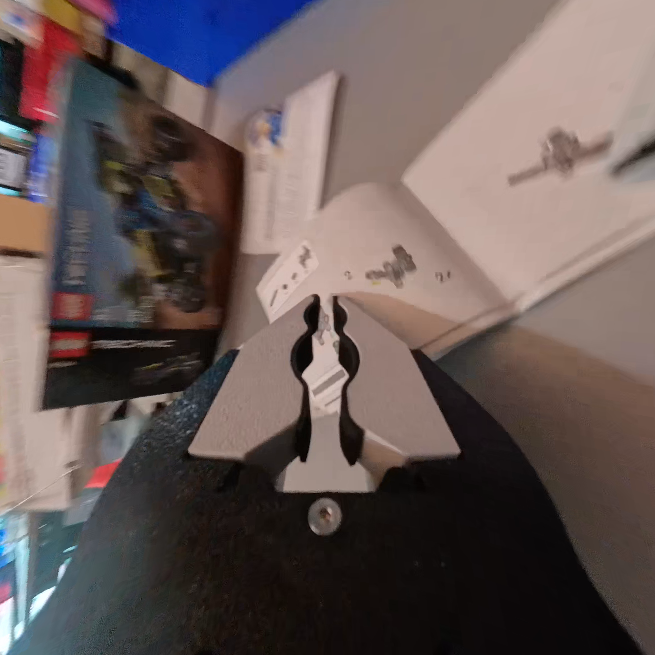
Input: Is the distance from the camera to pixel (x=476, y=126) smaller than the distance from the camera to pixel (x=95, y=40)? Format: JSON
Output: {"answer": true}
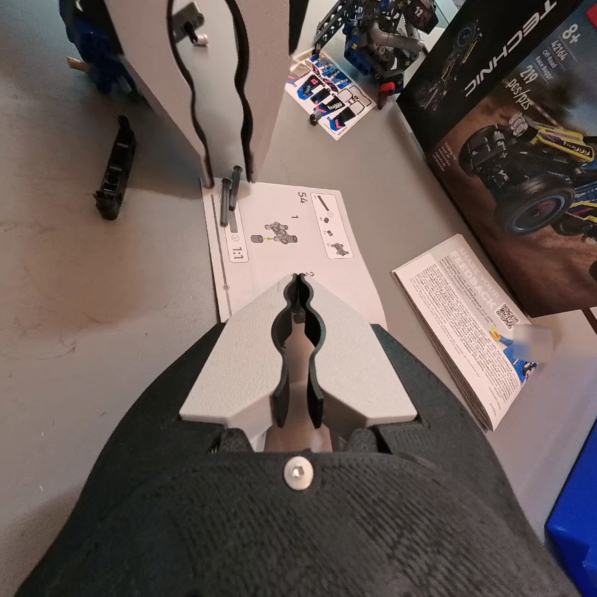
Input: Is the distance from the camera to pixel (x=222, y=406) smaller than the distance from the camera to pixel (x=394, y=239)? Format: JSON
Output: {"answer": true}
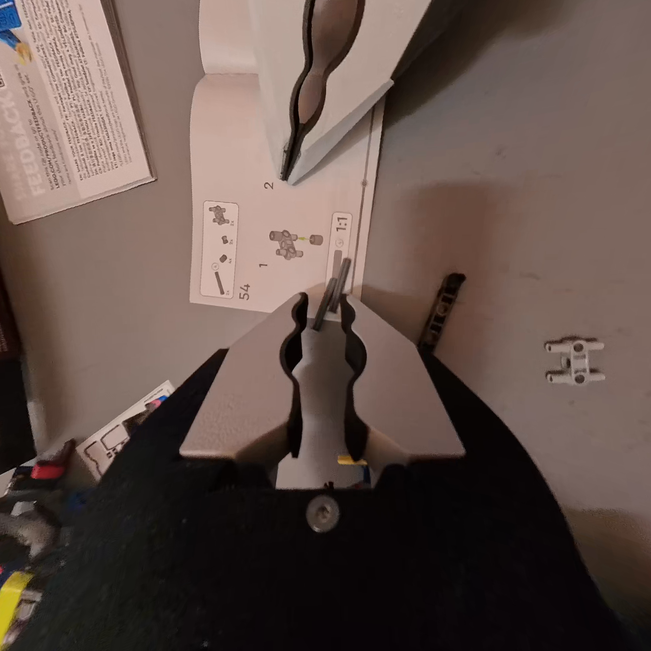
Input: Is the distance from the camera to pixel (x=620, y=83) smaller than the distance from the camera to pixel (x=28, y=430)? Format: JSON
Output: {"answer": true}
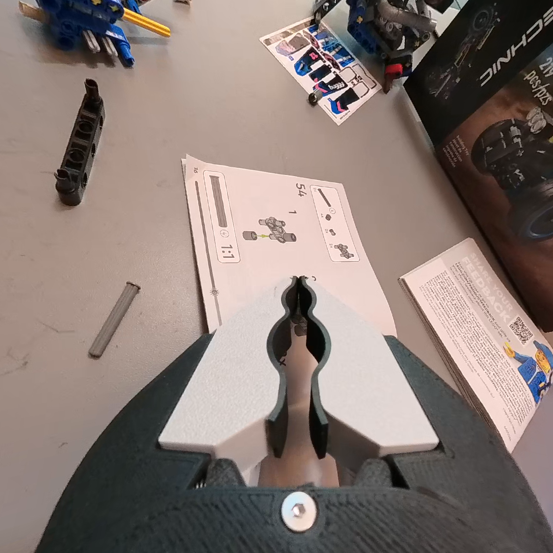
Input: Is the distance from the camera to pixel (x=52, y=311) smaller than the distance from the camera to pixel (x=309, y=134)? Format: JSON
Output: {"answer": true}
